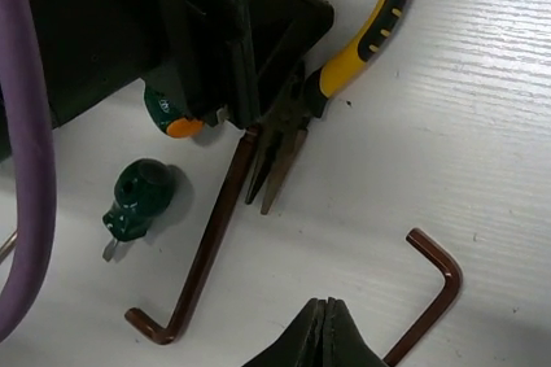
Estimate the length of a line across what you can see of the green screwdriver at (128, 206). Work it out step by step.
Actual size ≈ 3.0 cm
Edge pixels: (115, 195), (151, 224)
Apparent size = √((151 − 115)² + (224 − 195)²) = 46 px
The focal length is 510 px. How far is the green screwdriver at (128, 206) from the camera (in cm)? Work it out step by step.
Depth = focal length × actual size ÷ apparent size = 510 × 3.0 ÷ 46 = 33.3 cm
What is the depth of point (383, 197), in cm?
27.5
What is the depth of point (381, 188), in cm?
27.4
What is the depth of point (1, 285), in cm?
44.0
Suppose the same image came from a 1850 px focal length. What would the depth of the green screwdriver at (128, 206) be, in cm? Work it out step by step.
Depth = focal length × actual size ÷ apparent size = 1850 × 3.0 ÷ 46 = 120.7 cm
